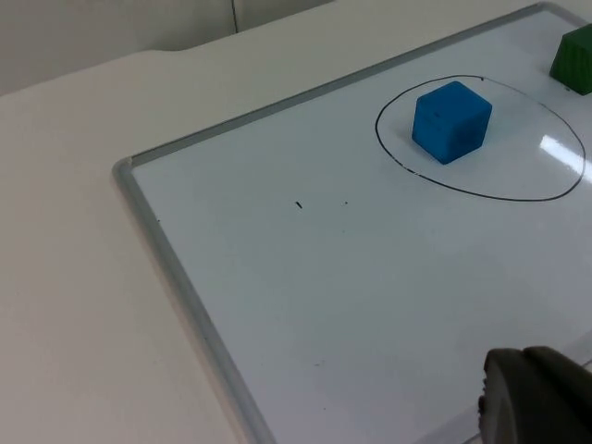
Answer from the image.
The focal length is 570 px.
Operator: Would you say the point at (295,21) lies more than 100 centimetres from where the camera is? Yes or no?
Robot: no
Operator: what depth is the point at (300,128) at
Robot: 60.1 centimetres
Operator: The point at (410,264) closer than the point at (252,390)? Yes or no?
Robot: no
